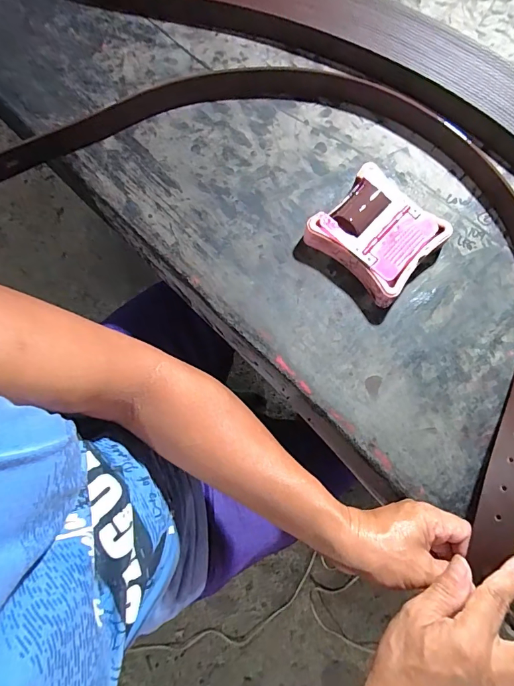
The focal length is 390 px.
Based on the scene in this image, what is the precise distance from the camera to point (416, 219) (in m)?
0.379

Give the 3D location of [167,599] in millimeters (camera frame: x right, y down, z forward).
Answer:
(-92, 273, 439)

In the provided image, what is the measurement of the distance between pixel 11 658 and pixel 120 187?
0.401m

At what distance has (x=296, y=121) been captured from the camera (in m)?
0.441

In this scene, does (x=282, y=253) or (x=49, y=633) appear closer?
(x=49, y=633)

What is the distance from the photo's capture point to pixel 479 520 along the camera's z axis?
1.056ft

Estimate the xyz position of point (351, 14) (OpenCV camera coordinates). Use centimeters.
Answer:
(11.6, -39.5, 44.0)

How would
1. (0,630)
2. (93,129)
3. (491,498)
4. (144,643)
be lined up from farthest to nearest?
(144,643)
(93,129)
(491,498)
(0,630)

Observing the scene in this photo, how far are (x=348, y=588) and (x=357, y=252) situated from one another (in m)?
1.000

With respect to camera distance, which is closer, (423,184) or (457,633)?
(457,633)

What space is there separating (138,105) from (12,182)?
3.546 ft

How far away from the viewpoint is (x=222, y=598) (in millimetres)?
1074

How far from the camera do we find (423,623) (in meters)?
0.277

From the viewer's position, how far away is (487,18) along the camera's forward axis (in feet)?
1.467

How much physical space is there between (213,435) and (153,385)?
63 mm

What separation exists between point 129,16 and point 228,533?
2.060 ft

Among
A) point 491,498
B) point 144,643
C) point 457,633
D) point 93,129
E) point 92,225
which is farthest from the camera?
point 92,225

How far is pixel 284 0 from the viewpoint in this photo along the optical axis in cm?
43.5

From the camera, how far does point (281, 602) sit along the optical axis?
1.056 meters

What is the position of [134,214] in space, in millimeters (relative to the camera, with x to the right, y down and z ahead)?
(-130, -142, 434)

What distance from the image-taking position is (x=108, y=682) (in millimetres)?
260

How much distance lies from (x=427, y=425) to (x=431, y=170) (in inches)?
11.29

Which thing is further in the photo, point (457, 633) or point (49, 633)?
point (457, 633)
